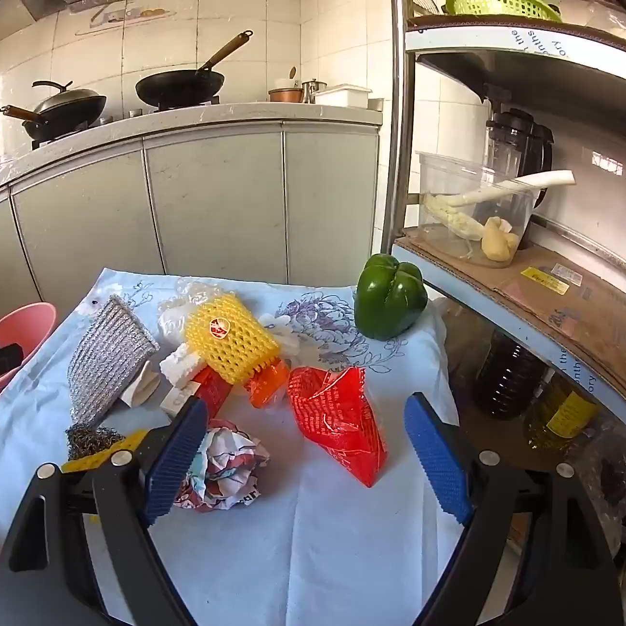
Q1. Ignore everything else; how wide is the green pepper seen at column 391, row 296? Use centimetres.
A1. about 7.2cm

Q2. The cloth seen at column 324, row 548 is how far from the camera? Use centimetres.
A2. about 15.1cm

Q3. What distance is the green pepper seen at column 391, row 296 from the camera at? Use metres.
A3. about 0.282m

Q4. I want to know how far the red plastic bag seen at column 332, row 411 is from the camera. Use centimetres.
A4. about 18.8cm

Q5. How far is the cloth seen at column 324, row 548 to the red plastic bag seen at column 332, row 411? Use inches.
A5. about 3.8in

